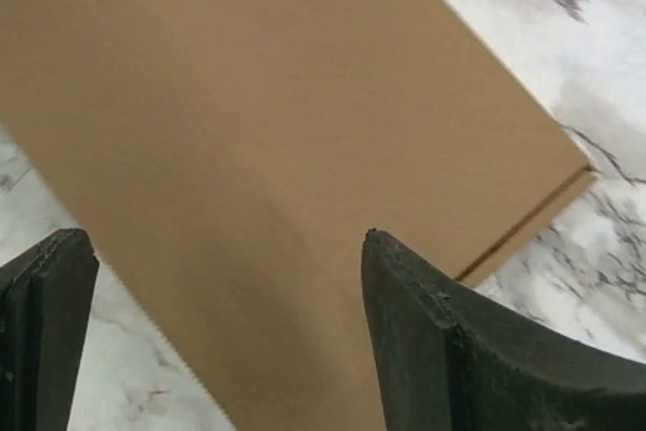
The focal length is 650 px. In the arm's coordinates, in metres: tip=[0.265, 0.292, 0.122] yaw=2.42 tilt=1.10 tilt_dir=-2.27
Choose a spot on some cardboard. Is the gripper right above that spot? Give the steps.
Cardboard: pixel (254, 104)
Where the gripper would land: (238, 260)
Gap right in the picture ≈ 0.006 m
Gap up in the picture ≈ 0.049 m
Picture right, in the arm's axes = (cos(yaw), sin(yaw)) = (cos(2.42), sin(2.42)) = (-0.751, 0.661)
Picture up, in the arm's axes = (-sin(yaw), cos(yaw)) = (-0.661, -0.751)
Move = gap right * picture right + gap up * picture up = 0.006 * (-0.751, 0.661) + 0.049 * (-0.661, -0.751) = (-0.037, -0.033) m
Target = tip + move = (0.265, 0.292) + (-0.037, -0.033) = (0.228, 0.259) m
Length of the move = sqrt((-0.037)^2 + (-0.033)^2) = 0.050 m
Lined up (within 0.02 m)? 0.050 >= 0.02, so no
